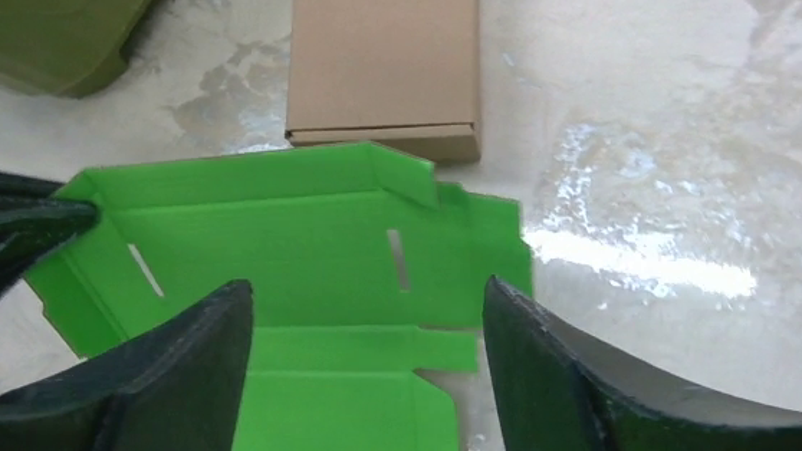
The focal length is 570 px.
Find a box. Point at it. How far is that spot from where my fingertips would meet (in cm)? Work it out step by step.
Where the fingertips would meet: pixel (365, 292), depth ≈ 14.9 cm
Box: pixel (385, 68), depth ≈ 27.0 cm
Ahead = object depth - fingertip depth = 27.0 - 14.9 = 12.1 cm
Right of the fingertips ≈ 0.9 cm
Down from the fingertips ≈ -9.2 cm
Distance = √(ahead² + right² + down²) = √(12.1² + 0.9² + (-9.2)²) = 15.2 cm
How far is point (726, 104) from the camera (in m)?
0.278
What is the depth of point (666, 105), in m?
0.285
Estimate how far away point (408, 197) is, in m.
0.211
